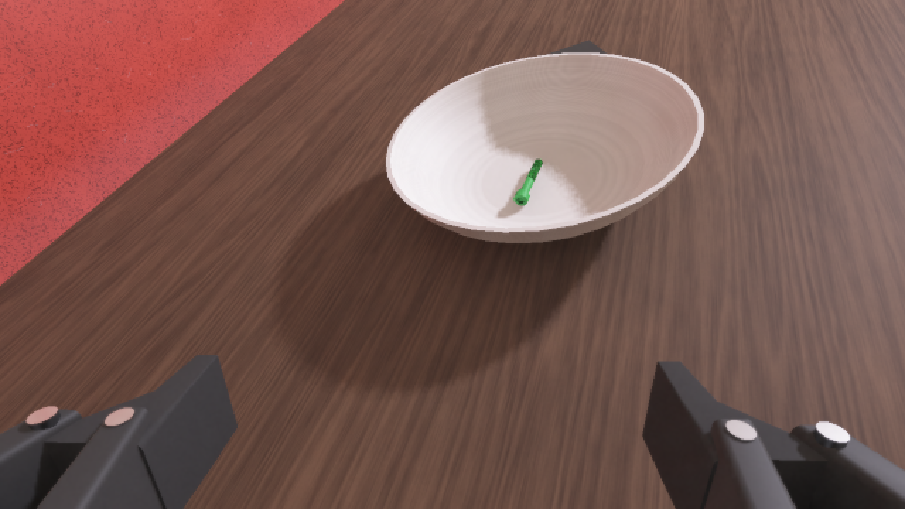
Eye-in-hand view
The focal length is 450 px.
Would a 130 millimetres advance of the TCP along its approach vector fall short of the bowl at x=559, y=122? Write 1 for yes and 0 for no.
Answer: 1
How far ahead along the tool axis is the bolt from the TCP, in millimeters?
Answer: That'd be 191 millimetres.
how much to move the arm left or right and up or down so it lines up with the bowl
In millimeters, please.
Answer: 71 millimetres to the right and 30 millimetres up should do it.
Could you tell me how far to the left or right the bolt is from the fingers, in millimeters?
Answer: Best guess: 41 millimetres to the right.
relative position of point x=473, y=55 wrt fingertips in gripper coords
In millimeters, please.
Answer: About 5 millimetres to the right, 75 millimetres up and 431 millimetres forward.
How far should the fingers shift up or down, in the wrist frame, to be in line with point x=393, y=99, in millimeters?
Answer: You need 35 millimetres up.
